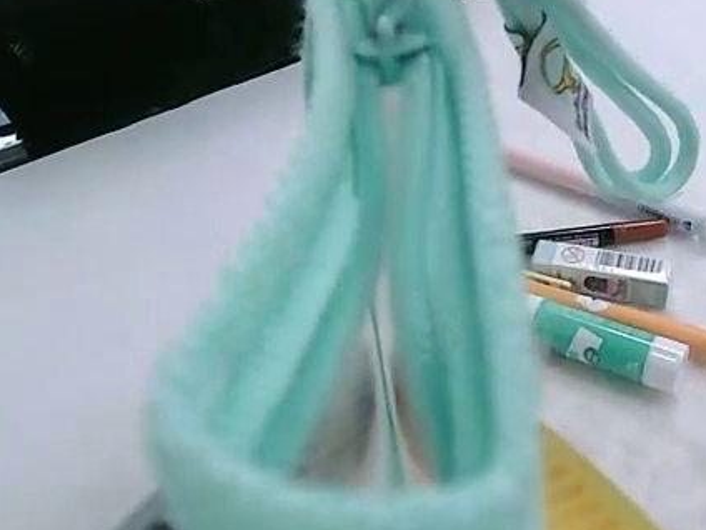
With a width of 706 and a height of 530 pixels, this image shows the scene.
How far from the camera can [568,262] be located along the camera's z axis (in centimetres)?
31.8

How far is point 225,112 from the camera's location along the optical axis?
0.483 metres

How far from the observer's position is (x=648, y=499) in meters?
0.257

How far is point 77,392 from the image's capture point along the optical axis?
0.346 m

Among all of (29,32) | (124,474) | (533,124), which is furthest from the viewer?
(29,32)

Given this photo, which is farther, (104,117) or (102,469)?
(104,117)

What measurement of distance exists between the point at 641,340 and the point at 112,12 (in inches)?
18.93

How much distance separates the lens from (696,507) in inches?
9.89

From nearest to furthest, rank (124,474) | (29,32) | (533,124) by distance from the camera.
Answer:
1. (124,474)
2. (533,124)
3. (29,32)

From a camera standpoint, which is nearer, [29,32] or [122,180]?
[122,180]

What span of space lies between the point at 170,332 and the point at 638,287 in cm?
21.1

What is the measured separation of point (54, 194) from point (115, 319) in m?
0.124

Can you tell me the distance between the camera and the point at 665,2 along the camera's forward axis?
0.475 m

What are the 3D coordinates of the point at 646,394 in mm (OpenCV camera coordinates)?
(113, 50, 283)

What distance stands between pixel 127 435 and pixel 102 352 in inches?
2.04

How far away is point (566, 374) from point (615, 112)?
18.0 cm

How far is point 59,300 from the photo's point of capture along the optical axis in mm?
391

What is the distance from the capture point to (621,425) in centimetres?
27.7

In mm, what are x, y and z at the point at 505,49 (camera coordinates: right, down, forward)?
(98, -139, 472)

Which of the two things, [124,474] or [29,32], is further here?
[29,32]

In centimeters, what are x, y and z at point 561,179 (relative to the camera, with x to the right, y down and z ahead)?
(10.6, -4.3, 37.1)

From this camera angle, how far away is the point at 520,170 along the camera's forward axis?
388mm

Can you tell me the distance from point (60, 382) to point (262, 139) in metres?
0.179
